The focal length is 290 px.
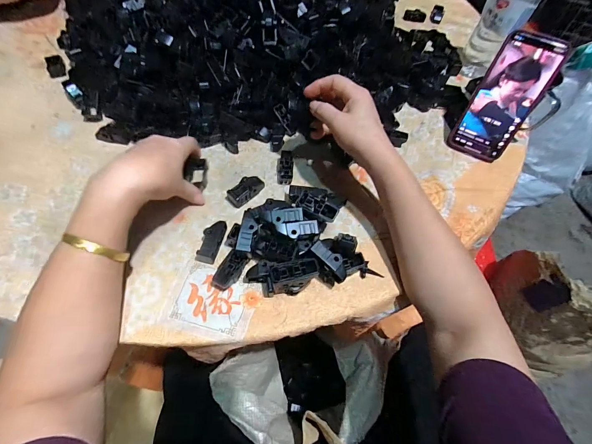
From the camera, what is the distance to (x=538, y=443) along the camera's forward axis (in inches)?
8.64

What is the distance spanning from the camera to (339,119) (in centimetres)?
31.8

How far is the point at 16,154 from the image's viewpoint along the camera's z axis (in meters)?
0.40

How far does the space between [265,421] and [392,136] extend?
0.48 meters

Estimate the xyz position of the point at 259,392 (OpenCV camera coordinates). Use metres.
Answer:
(-0.069, 0.318, 0.549)

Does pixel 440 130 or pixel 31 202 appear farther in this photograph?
pixel 440 130

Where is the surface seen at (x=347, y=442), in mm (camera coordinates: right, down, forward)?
(73, 315, 419)

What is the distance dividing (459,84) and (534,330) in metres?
0.51

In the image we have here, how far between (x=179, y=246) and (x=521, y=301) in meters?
0.66

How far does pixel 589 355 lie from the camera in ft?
2.05

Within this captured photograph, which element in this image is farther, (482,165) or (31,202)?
(482,165)

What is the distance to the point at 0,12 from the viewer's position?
22.14 inches

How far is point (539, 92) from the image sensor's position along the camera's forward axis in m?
0.38

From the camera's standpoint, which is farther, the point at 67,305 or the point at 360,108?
the point at 360,108

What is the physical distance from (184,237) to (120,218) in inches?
3.74

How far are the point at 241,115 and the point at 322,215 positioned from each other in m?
0.20

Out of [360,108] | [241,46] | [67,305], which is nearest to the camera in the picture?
[67,305]

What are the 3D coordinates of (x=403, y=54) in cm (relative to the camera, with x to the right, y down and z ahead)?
(18.1, -28.2, 49.5)

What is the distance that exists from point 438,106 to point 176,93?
1.333ft

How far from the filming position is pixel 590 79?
0.64m

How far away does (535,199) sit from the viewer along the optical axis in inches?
32.45

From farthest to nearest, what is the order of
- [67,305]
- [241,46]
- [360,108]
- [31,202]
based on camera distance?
[241,46] → [31,202] → [360,108] → [67,305]

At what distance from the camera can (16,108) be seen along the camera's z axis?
1.437 feet
